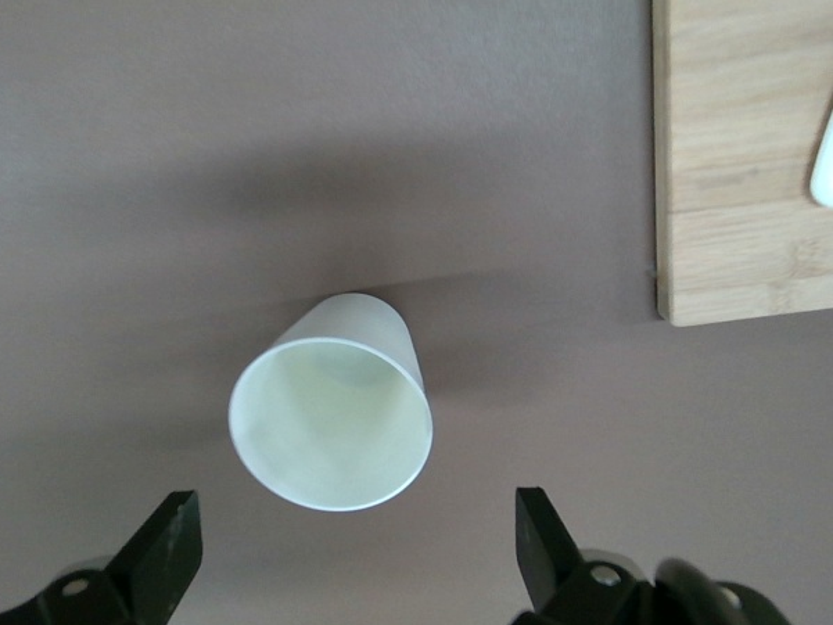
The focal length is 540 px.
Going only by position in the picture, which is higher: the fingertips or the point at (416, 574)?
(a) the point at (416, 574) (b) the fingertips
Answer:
(b) the fingertips
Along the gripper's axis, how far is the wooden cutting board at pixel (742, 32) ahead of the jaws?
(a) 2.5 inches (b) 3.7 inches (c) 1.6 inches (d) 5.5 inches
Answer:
(a) 2.5 inches
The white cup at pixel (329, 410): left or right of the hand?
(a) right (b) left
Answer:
(b) left
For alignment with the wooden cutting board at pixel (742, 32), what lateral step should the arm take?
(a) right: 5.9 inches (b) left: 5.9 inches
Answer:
(a) right: 5.9 inches
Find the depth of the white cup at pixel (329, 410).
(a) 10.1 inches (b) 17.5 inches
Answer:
(a) 10.1 inches
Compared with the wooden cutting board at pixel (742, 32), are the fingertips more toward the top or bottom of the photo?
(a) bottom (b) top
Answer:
(a) bottom
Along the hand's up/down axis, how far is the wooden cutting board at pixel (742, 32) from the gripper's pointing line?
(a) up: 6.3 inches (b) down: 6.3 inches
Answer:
(a) up: 6.3 inches
